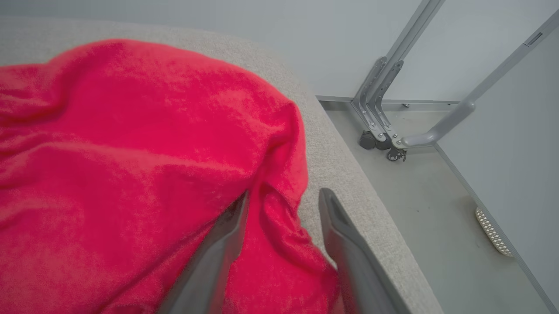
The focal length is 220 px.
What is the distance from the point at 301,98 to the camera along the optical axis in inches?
8.31

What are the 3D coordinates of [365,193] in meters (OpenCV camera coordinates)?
(0.067, 0.014, 0.163)

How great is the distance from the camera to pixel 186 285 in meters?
0.060

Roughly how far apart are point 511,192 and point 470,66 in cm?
53.2

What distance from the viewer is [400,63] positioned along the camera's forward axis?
27.16 inches

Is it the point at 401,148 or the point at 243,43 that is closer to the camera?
the point at 243,43

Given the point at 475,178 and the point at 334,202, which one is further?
the point at 475,178

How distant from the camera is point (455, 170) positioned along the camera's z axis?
690 millimetres

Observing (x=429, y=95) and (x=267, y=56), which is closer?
(x=267, y=56)

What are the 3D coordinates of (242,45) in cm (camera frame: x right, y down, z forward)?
(-4.0, -14.6, 23.8)

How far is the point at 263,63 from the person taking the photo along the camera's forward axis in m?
0.227

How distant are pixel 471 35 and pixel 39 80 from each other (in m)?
1.033

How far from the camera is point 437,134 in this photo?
2.376ft

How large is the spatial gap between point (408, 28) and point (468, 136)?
375 millimetres

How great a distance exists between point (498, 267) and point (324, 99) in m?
0.763

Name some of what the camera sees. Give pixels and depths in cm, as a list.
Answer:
- floor (415, 196): 69.5 cm

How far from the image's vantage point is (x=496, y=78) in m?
0.564

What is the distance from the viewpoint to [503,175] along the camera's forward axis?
1.891ft
